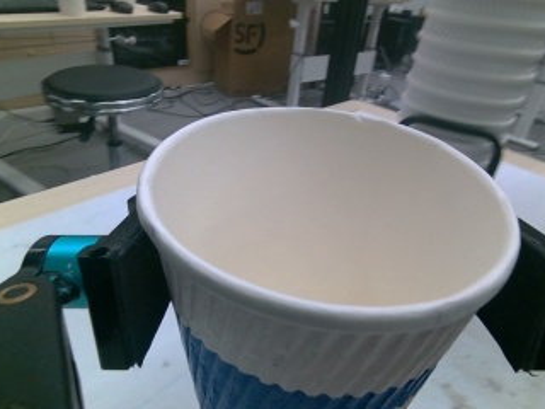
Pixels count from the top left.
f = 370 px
The direct distance between the cup at (327, 195) and point (305, 45) works out to 2.33 m.
The cup at (327, 195) lies at roughly 0.10 m from the camera.
The distance from the camera to point (106, 103) is 0.96 m.
Of point (87, 97) and point (305, 45), the more distant from the viewpoint is point (305, 45).
A string stretched from point (106, 103) to point (87, 97) would measure 0.05 m.
